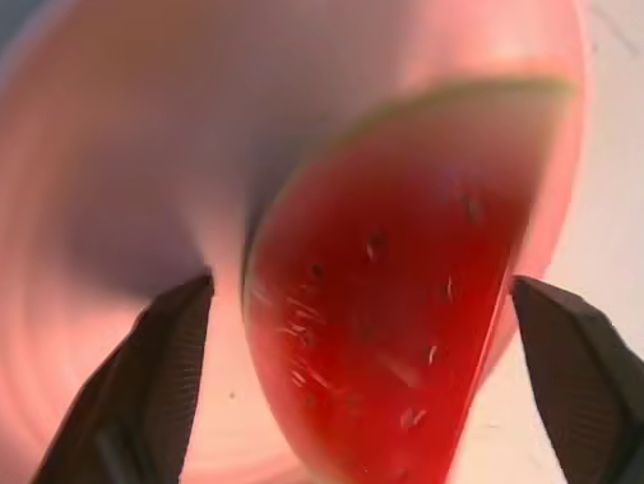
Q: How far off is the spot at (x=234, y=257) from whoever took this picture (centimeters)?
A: approx. 12.5cm
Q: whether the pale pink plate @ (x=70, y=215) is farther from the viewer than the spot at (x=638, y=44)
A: no
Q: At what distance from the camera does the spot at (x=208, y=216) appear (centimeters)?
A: approx. 11.6cm
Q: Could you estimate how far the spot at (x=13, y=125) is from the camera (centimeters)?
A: approx. 8.6cm
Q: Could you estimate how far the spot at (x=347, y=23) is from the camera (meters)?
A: approx. 0.111m
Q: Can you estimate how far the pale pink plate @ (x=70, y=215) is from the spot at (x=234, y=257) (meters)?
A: approx. 0.039m
